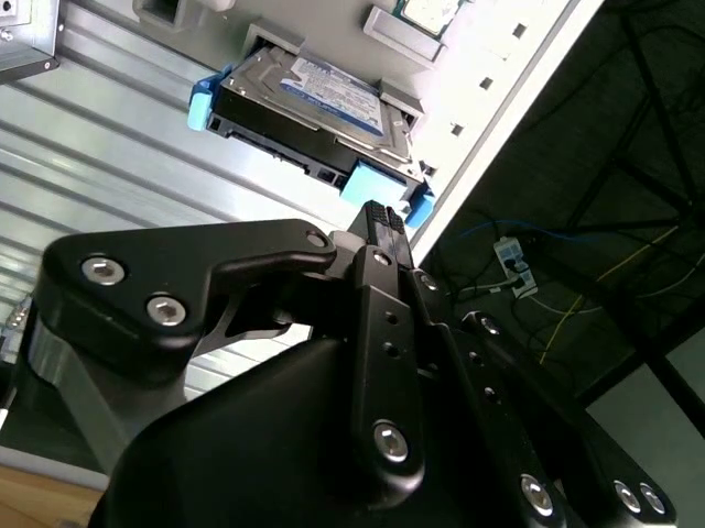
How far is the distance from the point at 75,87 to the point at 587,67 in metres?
1.147

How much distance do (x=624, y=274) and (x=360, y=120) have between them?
1.451 metres

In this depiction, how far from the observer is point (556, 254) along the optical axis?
135.7cm

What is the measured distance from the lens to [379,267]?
0.388 feet

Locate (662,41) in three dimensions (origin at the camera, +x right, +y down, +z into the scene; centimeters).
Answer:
(75.4, -53.5, 104.3)

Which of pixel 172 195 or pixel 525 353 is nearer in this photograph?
pixel 525 353

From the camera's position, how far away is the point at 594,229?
1148mm

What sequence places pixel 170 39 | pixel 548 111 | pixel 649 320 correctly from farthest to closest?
pixel 649 320 → pixel 548 111 → pixel 170 39

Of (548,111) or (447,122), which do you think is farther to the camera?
(548,111)

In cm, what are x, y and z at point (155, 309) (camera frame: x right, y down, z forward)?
(-3.2, 0.8, 7.1)

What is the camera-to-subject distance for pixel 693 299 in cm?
143.6

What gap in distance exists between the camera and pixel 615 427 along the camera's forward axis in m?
1.593

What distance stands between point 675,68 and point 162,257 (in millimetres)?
1390

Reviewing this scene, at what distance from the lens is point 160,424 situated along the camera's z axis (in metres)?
0.061

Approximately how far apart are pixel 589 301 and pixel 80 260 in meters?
1.634

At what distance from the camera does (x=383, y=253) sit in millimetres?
126

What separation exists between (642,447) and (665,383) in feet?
2.013

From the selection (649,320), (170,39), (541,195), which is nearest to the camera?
(170,39)

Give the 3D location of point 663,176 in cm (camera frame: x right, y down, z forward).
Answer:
(87.1, -23.8, 120.0)

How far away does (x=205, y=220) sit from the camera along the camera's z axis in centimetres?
39.7

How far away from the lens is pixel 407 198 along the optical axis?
0.211 m

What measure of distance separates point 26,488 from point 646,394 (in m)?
1.832

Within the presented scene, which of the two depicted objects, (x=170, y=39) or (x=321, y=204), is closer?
(x=170, y=39)
